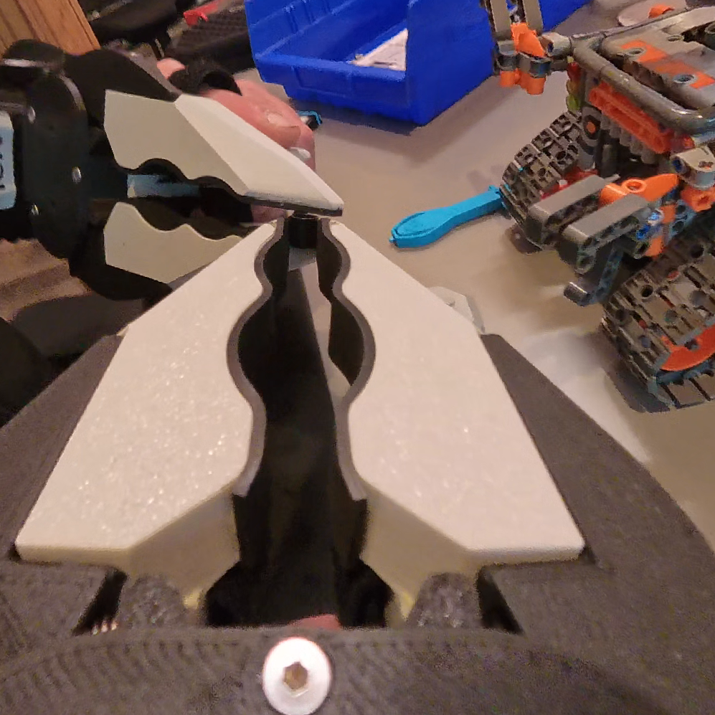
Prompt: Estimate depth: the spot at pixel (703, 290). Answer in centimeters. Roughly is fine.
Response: 23 centimeters

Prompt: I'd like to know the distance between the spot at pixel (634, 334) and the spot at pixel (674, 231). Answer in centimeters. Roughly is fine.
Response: 4 centimeters

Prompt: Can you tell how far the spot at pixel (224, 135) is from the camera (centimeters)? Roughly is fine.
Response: 16 centimeters

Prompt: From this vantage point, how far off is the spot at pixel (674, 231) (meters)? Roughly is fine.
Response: 0.24 meters

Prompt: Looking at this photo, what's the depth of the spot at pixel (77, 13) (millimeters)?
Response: 729 millimeters

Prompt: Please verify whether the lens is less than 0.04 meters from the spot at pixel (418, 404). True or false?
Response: False

